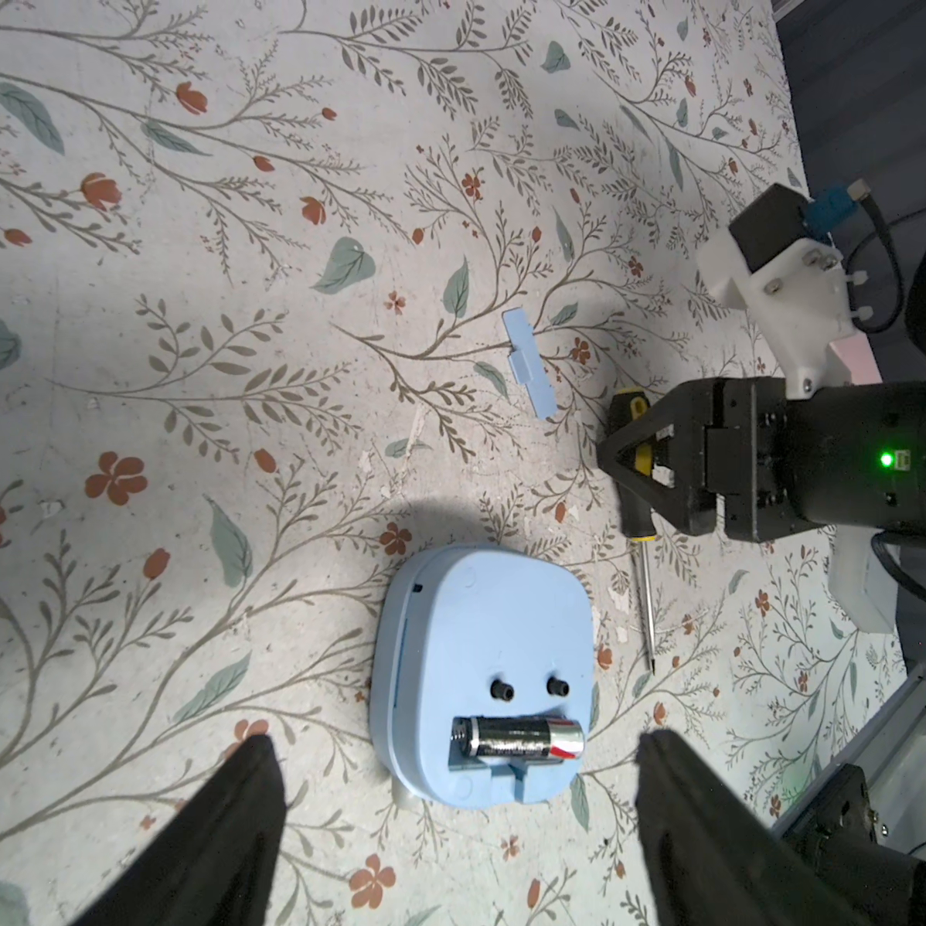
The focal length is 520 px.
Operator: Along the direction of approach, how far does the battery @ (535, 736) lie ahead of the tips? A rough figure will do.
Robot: About 7 centimetres.
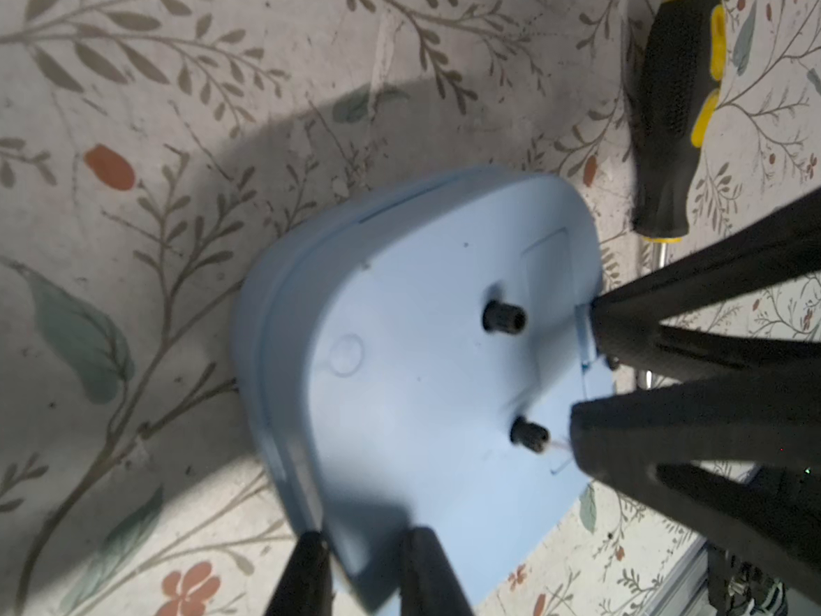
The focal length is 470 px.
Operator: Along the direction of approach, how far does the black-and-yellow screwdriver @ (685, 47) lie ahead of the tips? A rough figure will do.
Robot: About 11 centimetres.
